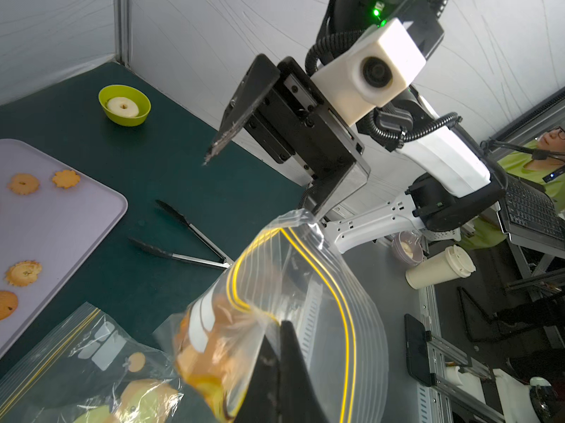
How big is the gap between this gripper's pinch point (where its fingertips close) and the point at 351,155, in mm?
148

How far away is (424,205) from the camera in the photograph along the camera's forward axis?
1.494ft

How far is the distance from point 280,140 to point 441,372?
0.855 meters

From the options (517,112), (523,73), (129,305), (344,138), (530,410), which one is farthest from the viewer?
(530,410)

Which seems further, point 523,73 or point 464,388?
point 464,388

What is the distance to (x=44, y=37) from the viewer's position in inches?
20.37

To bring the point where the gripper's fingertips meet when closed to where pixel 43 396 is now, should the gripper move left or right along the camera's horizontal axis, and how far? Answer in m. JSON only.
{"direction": "left", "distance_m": 0.341}

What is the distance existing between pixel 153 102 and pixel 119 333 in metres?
0.583

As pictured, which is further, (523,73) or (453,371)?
(453,371)

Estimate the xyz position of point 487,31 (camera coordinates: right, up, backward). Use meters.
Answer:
(0.413, 0.340, -0.474)

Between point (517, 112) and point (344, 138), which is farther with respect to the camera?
point (517, 112)

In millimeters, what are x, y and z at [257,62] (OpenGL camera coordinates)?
(-17, 98, -162)

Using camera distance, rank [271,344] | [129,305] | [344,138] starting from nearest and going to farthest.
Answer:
[271,344] < [344,138] < [129,305]

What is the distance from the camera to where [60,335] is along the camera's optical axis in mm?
377

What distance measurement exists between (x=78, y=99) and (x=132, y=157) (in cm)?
20.3

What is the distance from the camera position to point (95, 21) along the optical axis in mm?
607

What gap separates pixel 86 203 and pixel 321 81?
0.534 meters

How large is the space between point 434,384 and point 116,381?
770mm

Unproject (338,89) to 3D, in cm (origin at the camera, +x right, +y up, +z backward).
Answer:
(4.2, 8.6, -17.8)

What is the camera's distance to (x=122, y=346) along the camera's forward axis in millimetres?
407

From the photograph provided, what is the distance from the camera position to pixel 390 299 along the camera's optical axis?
766mm

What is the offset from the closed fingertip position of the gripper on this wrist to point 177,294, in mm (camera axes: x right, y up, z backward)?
(-214, -110, -390)

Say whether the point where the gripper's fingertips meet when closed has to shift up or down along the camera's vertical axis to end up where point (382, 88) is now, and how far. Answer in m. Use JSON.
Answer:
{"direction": "up", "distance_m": 0.124}

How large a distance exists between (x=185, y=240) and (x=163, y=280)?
0.306 feet

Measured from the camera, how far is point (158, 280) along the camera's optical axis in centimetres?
48.2

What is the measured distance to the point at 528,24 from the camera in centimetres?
45.3

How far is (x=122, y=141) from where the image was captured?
0.587 m
